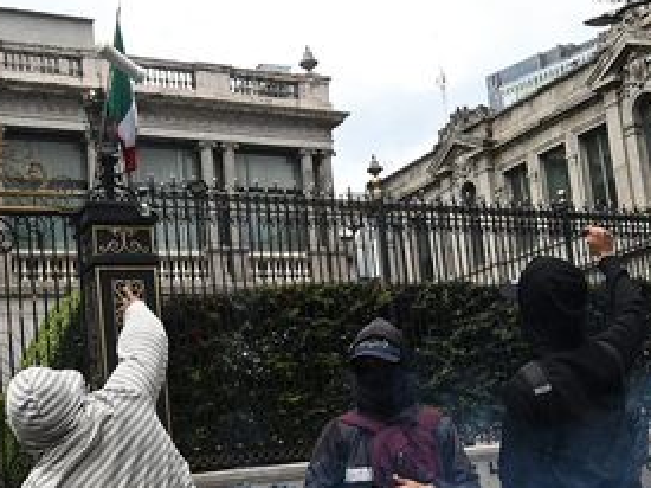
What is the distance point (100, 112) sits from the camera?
12.4 meters

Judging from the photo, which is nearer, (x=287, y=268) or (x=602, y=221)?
(x=287, y=268)

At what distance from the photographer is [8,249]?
9.52 m

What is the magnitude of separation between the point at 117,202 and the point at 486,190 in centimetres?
2317

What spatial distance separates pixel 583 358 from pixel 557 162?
26.7m

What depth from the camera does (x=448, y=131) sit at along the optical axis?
32.6 meters

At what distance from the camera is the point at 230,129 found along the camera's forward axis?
25.9 meters

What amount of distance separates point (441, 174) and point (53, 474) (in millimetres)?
30650

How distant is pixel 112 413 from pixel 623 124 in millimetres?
25375

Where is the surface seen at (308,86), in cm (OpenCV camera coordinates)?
(-47, -424, 2731)

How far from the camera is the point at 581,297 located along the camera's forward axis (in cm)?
368

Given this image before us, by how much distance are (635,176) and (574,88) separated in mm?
3690

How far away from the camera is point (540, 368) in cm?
361

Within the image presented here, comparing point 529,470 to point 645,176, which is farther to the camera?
point 645,176

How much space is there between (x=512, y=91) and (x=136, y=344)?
211ft

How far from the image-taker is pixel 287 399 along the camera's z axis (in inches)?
418

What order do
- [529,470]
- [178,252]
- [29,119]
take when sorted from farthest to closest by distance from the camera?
[29,119] → [178,252] → [529,470]

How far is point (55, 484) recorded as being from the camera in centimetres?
284

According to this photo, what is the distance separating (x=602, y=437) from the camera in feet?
11.7

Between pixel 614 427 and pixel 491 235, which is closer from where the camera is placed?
pixel 614 427

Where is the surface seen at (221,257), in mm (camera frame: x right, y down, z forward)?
(-1104, 141, 10536)

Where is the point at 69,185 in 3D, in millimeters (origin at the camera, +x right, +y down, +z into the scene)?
(-5636, -1269, 21914)

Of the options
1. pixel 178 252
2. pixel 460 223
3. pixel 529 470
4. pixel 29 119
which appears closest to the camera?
pixel 529 470
